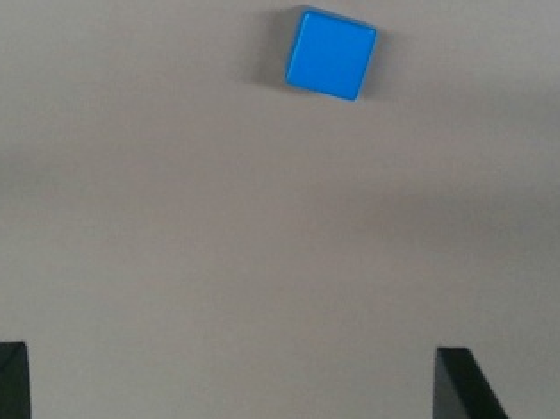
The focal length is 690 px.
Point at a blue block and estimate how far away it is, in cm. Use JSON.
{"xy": [334, 47], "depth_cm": 45.2}
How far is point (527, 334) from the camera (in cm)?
56.0
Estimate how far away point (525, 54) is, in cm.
50.6
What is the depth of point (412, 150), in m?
0.52
